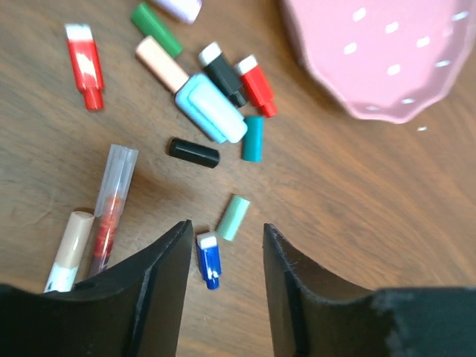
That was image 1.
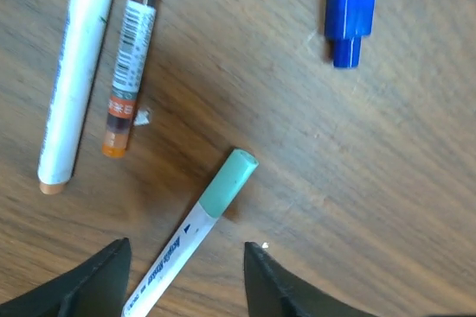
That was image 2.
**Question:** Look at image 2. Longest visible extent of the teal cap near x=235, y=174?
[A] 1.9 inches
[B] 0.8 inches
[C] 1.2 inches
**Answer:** C

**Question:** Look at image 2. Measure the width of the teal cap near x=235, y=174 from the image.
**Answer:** 0.5 inches

